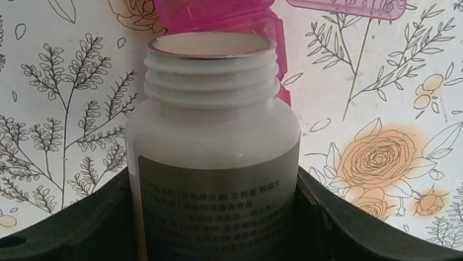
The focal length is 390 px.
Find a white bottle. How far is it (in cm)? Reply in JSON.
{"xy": [213, 142], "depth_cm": 9.2}
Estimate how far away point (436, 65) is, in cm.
17.2
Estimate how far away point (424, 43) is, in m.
0.165
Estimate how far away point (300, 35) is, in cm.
15.6
